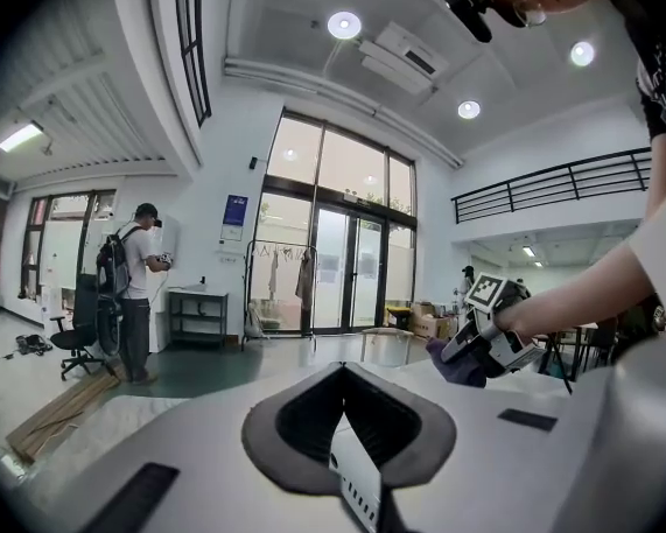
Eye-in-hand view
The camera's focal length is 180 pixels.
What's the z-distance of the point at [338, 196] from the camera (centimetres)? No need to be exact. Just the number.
319
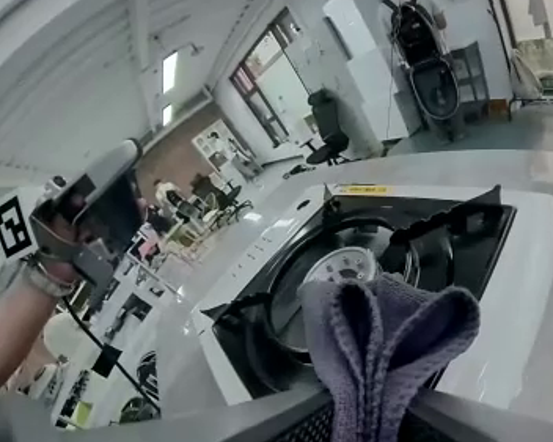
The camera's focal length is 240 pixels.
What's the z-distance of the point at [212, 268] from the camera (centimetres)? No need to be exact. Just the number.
65
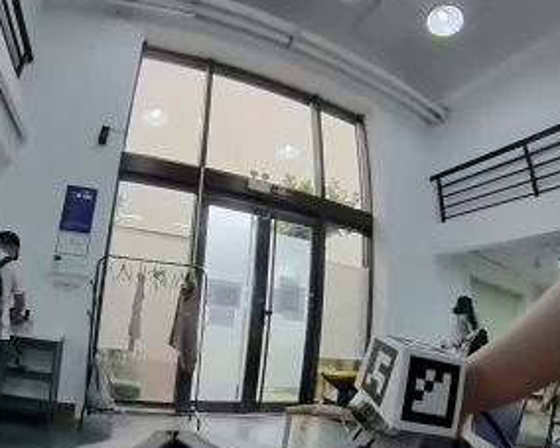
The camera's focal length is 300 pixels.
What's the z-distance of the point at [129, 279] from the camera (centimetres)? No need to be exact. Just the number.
252
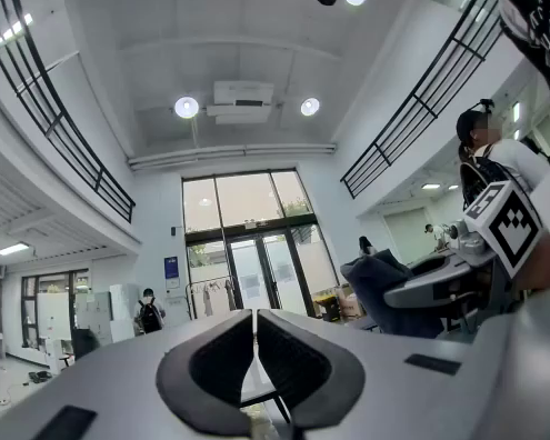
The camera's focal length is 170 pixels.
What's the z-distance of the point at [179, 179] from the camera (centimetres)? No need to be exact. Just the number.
390
